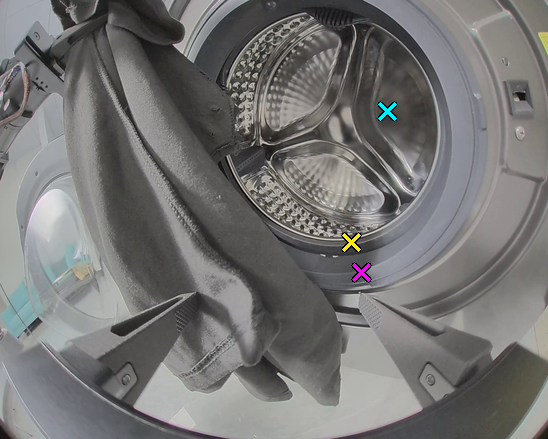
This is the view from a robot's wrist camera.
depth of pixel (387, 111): 0.274 meters
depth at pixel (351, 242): 0.224 meters
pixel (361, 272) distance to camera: 0.160 meters
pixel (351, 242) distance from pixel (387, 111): 0.288 meters
